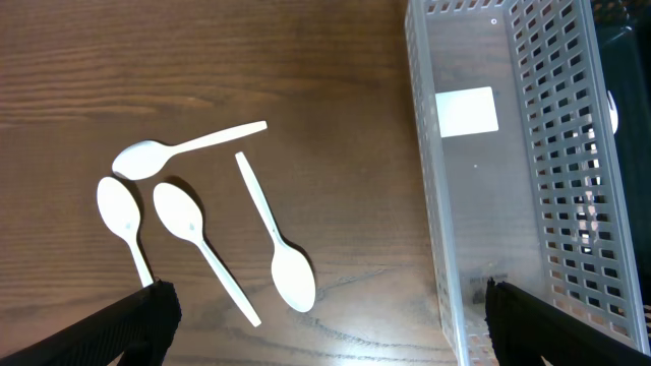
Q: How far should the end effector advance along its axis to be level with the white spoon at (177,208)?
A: 21.1 centimetres.
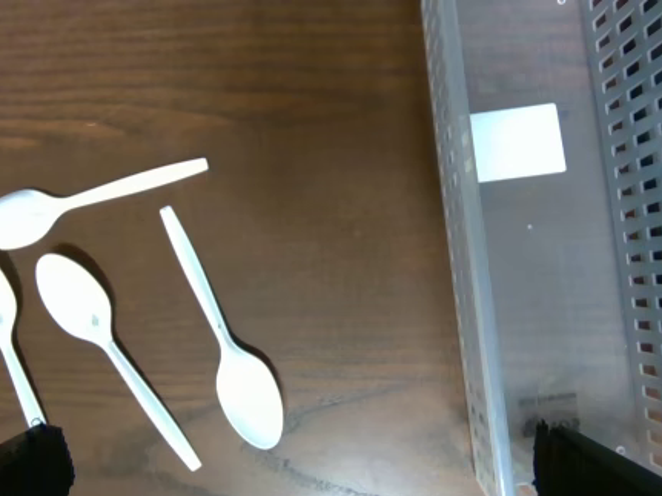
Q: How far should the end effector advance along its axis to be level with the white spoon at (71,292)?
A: 21.5 centimetres.
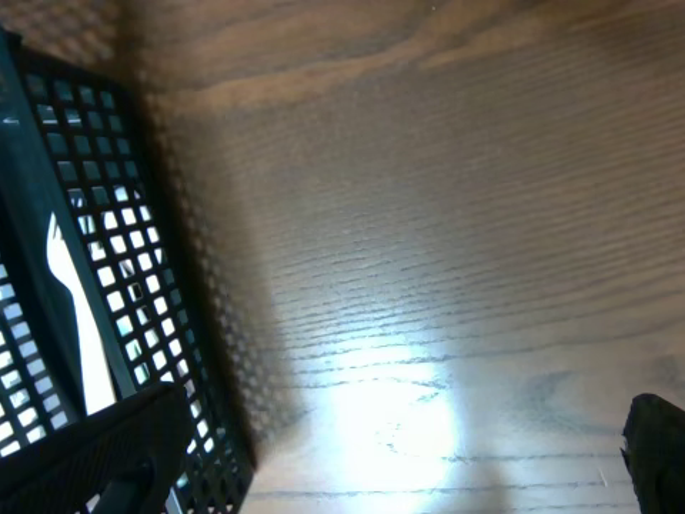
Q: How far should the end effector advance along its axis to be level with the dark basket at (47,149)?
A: 11.4 centimetres.
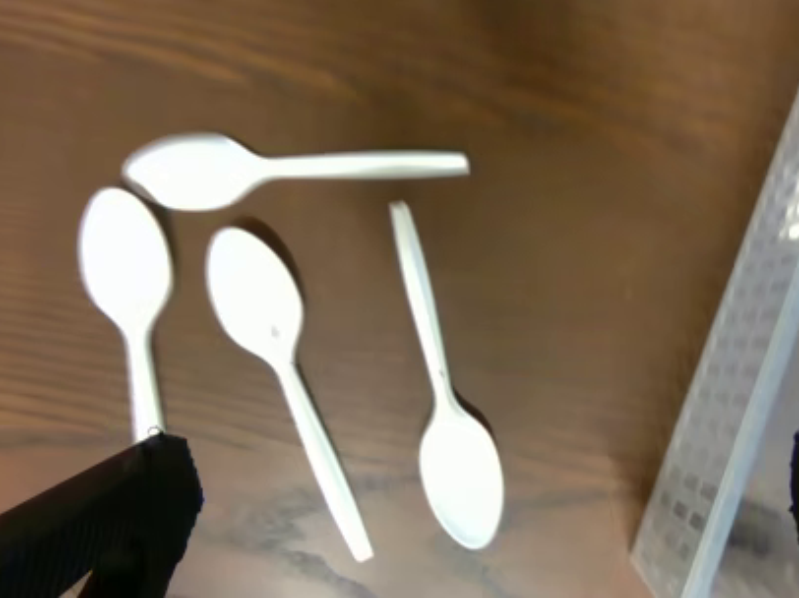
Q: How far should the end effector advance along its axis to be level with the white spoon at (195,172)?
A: 22.9 centimetres.
